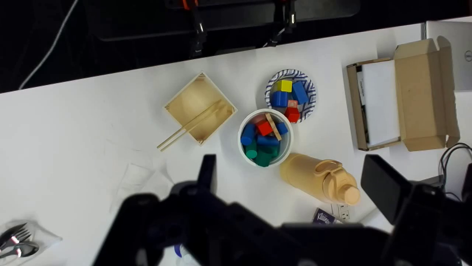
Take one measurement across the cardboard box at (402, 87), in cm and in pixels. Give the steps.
Real size ≈ 31.5 cm
Edges: (397, 46), (410, 150)
Apparent size = sqrt((410 - 397)^2 + (150 - 46)^2) = 105 px
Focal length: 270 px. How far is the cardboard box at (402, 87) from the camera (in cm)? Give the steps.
Depth = focal length * real size / apparent size = 270 * 31.5 / 105 = 81.0 cm
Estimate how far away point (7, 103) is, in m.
0.608
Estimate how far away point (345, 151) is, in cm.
83.2
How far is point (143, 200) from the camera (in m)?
0.106
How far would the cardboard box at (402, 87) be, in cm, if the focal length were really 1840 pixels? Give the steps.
Depth = focal length * real size / apparent size = 1840 * 31.5 / 105 = 552.0 cm
